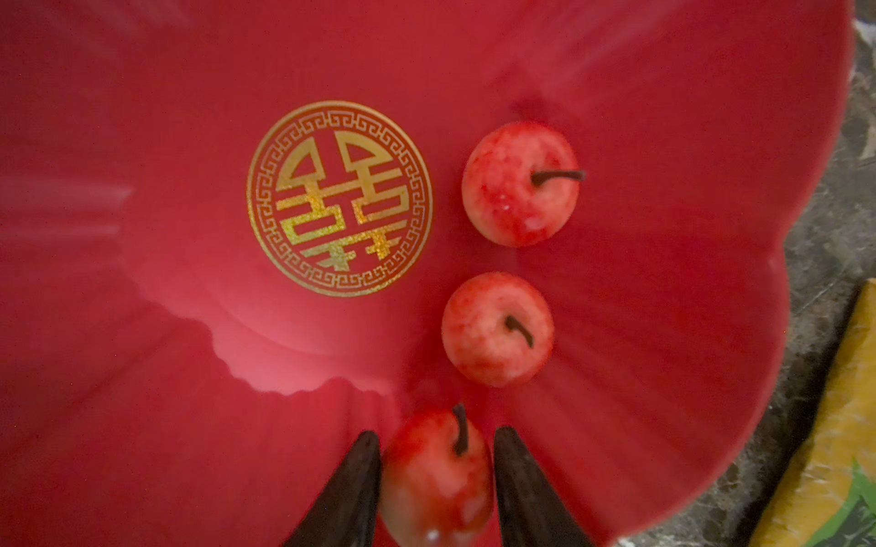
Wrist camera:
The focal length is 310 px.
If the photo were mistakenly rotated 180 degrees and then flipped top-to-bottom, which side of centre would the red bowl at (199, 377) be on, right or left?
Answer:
right
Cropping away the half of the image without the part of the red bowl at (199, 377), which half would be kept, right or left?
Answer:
left
